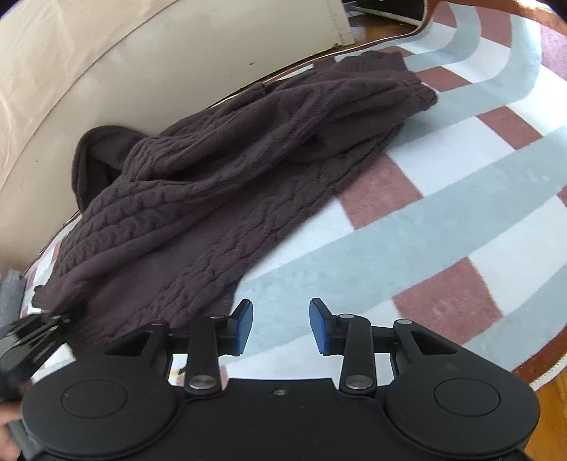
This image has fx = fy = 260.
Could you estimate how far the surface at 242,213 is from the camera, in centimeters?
23.8cm
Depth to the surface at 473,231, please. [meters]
0.155m
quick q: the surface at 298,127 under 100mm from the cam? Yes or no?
no
